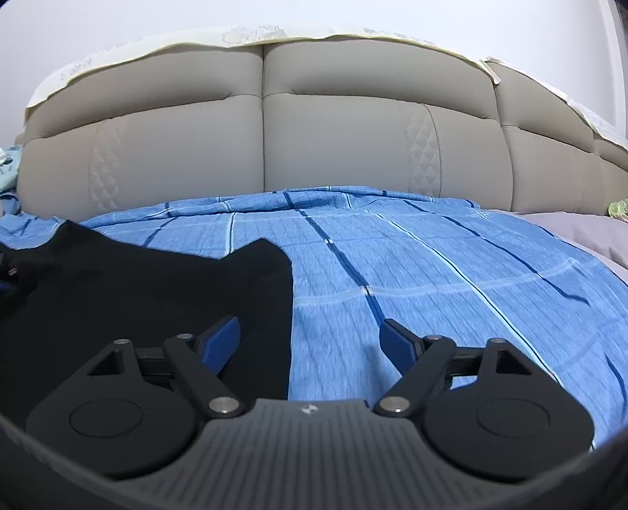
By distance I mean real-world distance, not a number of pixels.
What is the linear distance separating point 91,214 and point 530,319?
0.735 m

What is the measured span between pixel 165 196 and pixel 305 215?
0.975 ft

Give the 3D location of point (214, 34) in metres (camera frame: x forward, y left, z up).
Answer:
(0.532, 0.234, 0.511)

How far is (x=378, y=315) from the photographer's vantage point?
20.3cm

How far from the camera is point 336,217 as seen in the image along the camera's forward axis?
42.1 cm

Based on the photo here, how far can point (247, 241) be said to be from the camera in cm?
33.0

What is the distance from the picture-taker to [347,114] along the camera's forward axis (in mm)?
580

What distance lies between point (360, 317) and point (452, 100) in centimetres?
69.2

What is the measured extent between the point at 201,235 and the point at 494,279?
1.102ft

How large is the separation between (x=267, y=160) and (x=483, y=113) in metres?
0.614

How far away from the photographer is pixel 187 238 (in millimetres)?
334

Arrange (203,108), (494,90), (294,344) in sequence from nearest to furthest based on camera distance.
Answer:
1. (294,344)
2. (203,108)
3. (494,90)

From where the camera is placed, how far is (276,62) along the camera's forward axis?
22.68 inches

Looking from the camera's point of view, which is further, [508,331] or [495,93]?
[495,93]

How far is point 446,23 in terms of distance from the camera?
638mm

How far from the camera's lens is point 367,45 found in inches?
22.49

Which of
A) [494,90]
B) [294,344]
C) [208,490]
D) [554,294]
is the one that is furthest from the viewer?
[494,90]

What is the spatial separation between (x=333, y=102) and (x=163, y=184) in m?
0.396

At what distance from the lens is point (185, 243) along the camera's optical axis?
32.0 cm

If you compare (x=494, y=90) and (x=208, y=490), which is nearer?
(x=208, y=490)

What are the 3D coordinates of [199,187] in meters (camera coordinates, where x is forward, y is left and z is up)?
(0.538, 0.222, 0.121)

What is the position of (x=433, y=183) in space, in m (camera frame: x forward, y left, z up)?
(0.600, -0.268, 0.145)

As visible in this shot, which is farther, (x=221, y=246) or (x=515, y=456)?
(x=221, y=246)
